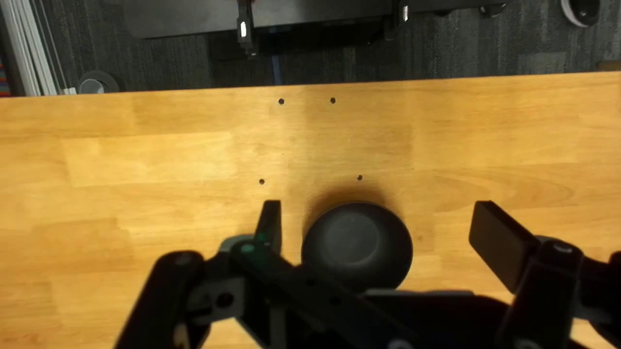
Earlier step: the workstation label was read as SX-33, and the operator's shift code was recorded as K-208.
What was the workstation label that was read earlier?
SX-33
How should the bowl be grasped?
Grip it gently by the rim.
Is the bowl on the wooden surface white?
No, the bowl is black.
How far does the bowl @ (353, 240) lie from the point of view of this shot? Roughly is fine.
59 cm.
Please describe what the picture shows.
The picture shows a top-down view of a light wooden surface with a round black bowl on it, black gripper parts in the foreground, and a dark floor area beyond the far edge.
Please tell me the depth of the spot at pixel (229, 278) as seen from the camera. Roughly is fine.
11 cm.
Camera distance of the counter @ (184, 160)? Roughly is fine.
57 cm.
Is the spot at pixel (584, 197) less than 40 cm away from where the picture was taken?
Nope.
